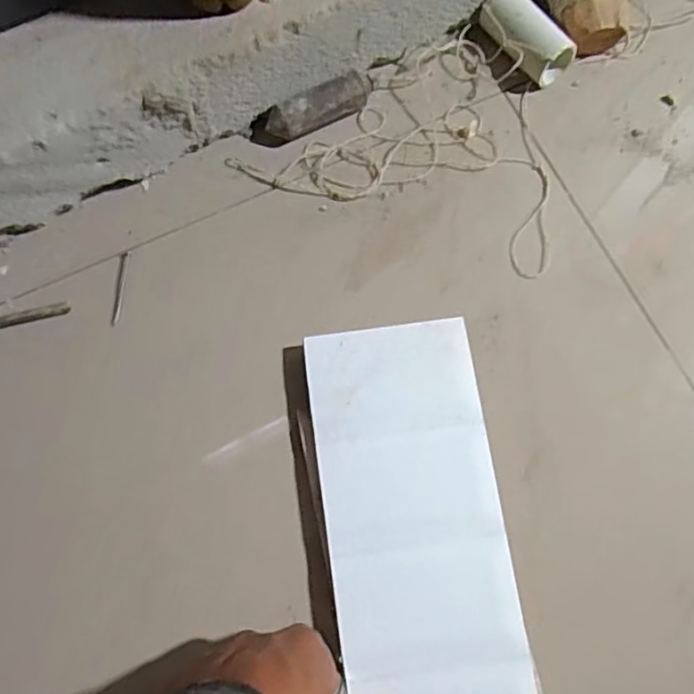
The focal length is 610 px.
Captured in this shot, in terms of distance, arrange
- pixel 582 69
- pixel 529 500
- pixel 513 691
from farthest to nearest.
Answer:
1. pixel 582 69
2. pixel 529 500
3. pixel 513 691

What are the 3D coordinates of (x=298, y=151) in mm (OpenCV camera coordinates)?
(-33, -132, 411)

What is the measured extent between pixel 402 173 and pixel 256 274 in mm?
119

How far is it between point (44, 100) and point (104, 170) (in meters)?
0.053

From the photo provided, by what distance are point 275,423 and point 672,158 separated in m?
0.317

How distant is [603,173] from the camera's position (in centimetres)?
40.7

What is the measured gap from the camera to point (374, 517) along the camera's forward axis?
0.339 m

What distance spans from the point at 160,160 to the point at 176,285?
8.7 cm

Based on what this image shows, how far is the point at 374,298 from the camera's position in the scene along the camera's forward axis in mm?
389

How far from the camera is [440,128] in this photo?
1.367 feet

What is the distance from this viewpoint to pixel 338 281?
391 millimetres

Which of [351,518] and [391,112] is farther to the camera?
[391,112]

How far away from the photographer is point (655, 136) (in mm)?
413

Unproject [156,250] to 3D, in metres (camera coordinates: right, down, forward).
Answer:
(-0.125, -0.063, 0.397)

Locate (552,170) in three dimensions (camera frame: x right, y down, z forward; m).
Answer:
(0.139, -0.119, 0.408)

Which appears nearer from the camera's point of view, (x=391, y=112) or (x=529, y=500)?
(x=529, y=500)

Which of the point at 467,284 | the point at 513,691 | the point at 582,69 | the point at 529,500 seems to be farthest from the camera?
the point at 582,69

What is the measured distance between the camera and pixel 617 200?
1.318 feet

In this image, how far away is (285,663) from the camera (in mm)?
265

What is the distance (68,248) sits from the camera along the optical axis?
1.295 ft

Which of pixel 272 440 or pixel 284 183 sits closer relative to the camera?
pixel 272 440

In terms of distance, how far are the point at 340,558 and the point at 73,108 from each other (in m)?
0.287

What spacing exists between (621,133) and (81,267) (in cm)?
37.2
